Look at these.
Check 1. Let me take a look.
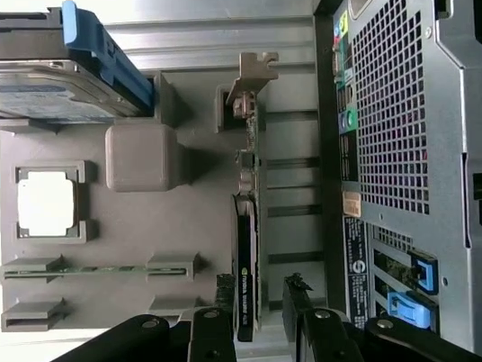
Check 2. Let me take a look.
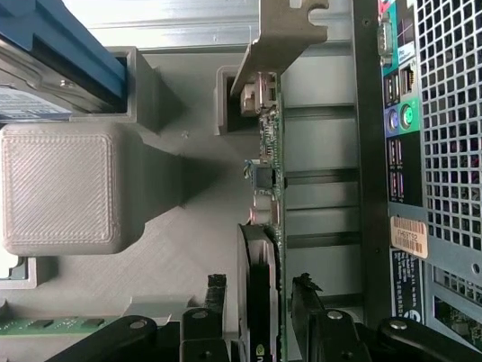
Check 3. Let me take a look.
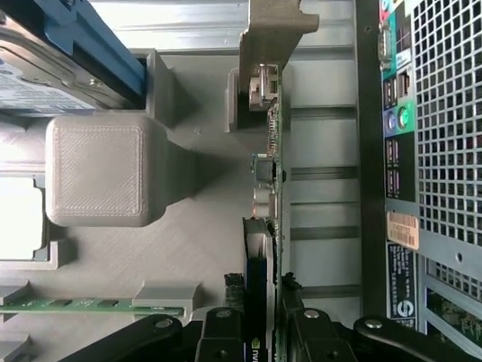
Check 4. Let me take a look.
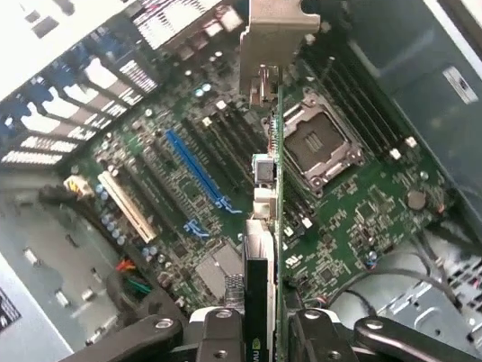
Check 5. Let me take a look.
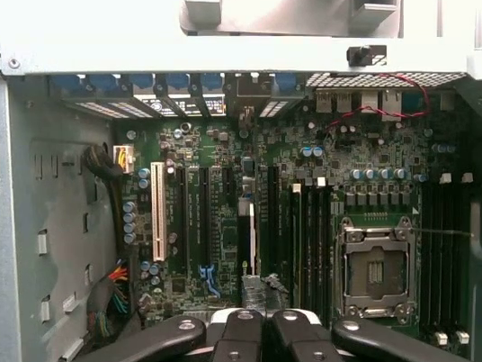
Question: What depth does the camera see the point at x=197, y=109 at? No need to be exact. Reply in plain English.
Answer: The camera sees the point at x=197, y=109 at a depth of 268 millimeters.

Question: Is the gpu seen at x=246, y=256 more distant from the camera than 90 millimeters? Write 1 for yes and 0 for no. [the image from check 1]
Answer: 1

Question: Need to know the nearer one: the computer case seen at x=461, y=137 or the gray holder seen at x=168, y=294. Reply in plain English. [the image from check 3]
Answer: Checking the computer case seen at x=461, y=137 against the gray holder seen at x=168, y=294, the one with less depth is the computer case.

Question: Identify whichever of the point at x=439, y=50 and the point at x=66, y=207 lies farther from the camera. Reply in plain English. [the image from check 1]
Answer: Of the point at x=439, y=50 and the point at x=66, y=207, the more distant from the viewpoint is the point at x=66, y=207.

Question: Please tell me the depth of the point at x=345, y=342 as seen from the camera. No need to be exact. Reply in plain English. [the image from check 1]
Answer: The z-distance from the camera to the point at x=345, y=342 is 89 millimeters.

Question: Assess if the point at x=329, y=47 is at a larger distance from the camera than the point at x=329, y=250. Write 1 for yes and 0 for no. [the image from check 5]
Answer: 0

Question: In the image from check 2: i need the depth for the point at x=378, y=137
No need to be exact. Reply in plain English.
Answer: The depth of the point at x=378, y=137 is 202 millimeters.

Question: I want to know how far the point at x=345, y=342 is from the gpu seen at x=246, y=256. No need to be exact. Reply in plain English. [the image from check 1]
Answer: The distance from the point at x=345, y=342 to the gpu seen at x=246, y=256 is 131 millimeters.

